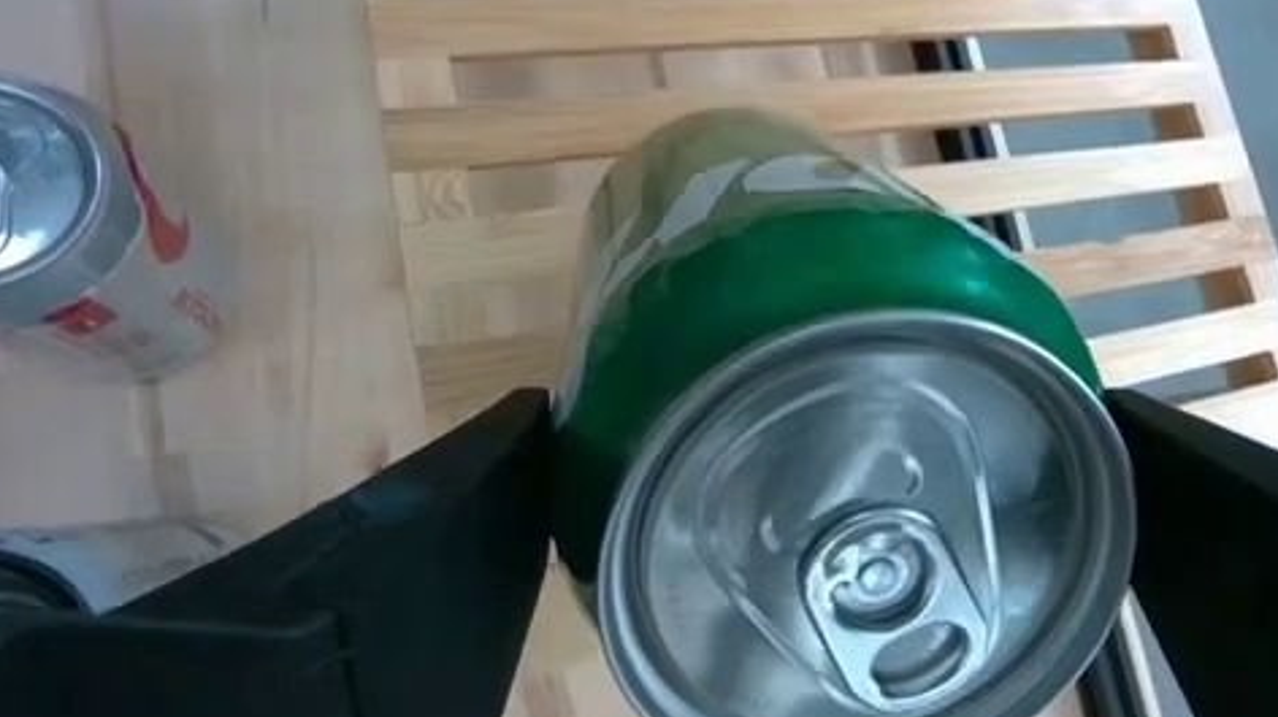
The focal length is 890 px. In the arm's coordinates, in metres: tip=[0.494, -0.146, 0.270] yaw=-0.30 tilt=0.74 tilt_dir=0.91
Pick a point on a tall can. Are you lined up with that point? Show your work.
Tall can: at (846, 504)
Where the gripper would land if lowered straight down: (852, 434)
Error right in the picture ≈ -0.010 m
Error up in the picture ≈ -0.011 m
Picture right, in the arm's axes = (cos(yaw), sin(yaw)) = (cos(-0.30), sin(-0.30)) = (0.955, -0.296)
Picture up, in the arm's axes = (-sin(yaw), cos(yaw)) = (0.296, 0.955)
Move = error right · picture right + error up · picture up = -0.010 · (0.955, -0.296) + (-0.011) · (0.296, 0.955) = (-0.013, -0.008) m
Target = tip + move = (0.494, -0.146) + (-0.013, -0.008) = (0.481, -0.154) m
Distance to move = √((-0.013)² + (-0.008)²) = 0.015 m
Lined up (within 0.02 m)? 0.015 < 0.02, so yes
